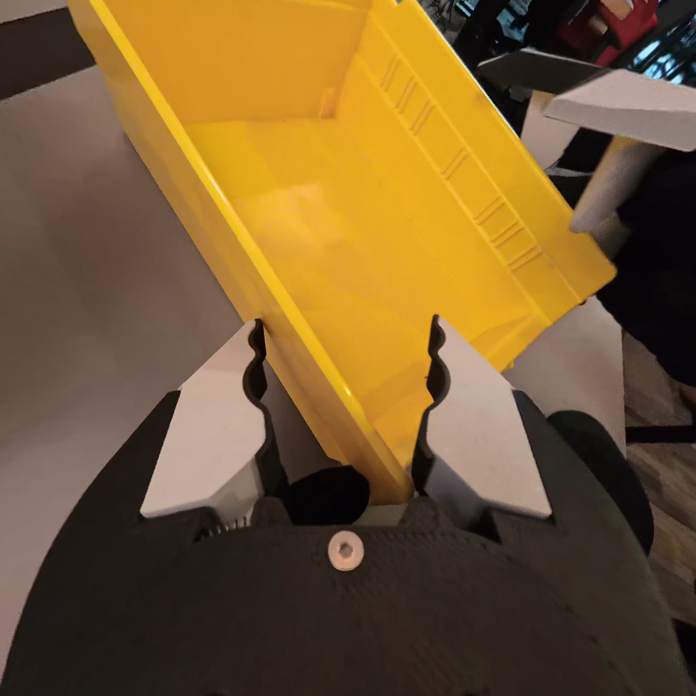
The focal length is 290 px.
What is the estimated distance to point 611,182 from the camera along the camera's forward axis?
0.132m

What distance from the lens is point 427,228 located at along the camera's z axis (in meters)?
0.263

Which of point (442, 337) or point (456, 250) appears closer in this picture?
point (442, 337)

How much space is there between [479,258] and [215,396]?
0.233m

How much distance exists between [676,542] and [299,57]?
7.263ft

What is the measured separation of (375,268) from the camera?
24.2 centimetres

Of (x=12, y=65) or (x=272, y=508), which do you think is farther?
(x=12, y=65)

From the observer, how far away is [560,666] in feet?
0.125

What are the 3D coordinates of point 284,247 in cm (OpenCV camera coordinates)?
(-4.7, -7.5, 21.6)

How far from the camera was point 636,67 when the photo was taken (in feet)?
13.850

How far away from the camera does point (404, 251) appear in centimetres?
25.9

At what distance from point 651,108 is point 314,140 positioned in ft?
0.763

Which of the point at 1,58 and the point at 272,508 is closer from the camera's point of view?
the point at 272,508

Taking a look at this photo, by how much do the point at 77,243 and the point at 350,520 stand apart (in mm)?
225

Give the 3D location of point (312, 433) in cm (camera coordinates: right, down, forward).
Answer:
(-2.3, 5.4, 18.5)

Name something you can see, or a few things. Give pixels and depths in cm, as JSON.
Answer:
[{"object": "yellow plastic bin", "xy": [433, 132], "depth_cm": 23.0}]

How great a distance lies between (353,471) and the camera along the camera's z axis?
14.1 cm

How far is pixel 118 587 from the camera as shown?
0.158ft
